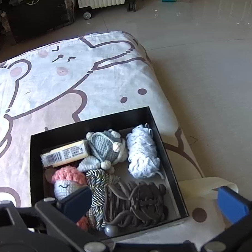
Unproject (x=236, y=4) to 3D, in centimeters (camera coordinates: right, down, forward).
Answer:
(79.3, -94.6, 119.3)

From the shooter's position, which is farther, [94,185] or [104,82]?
[104,82]

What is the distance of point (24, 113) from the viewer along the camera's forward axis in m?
0.44

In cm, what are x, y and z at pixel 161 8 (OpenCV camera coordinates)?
(19.7, -73.4, 111.9)

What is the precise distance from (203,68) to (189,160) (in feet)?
1.70

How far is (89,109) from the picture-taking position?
422mm

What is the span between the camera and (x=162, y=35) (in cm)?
90.7

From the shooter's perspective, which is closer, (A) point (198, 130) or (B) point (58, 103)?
(B) point (58, 103)

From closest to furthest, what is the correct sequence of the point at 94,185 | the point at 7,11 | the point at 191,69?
the point at 94,185
the point at 191,69
the point at 7,11

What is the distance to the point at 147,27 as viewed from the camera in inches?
38.33

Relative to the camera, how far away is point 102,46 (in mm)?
569

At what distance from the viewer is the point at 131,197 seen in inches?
9.43

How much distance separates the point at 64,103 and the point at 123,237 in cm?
31.1

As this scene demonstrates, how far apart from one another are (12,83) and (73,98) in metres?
0.24

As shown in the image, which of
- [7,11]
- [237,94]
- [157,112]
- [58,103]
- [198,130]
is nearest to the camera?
[157,112]

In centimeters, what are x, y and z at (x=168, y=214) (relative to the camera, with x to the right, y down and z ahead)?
(5.6, 12.2, 25.9)

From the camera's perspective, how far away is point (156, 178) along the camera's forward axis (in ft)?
1.00

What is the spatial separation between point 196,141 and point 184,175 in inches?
9.89

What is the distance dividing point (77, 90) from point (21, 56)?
31.2 cm

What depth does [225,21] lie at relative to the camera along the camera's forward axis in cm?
99.0

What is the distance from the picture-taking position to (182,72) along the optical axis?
0.73m

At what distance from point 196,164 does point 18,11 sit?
46.63 inches

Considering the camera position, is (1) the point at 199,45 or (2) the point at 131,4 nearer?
(1) the point at 199,45
